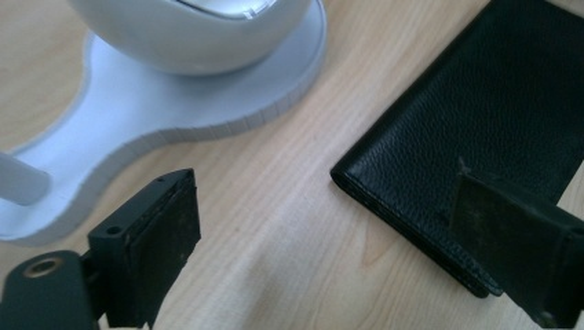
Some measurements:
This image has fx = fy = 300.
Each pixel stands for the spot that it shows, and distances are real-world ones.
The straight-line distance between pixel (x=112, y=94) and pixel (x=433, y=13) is 235mm.
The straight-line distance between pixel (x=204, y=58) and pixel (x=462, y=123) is 140mm.
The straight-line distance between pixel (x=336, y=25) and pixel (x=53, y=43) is 217mm.
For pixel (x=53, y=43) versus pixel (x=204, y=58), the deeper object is pixel (x=53, y=43).
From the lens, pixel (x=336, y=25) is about 223mm away.
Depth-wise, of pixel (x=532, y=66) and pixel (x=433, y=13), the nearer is pixel (x=532, y=66).
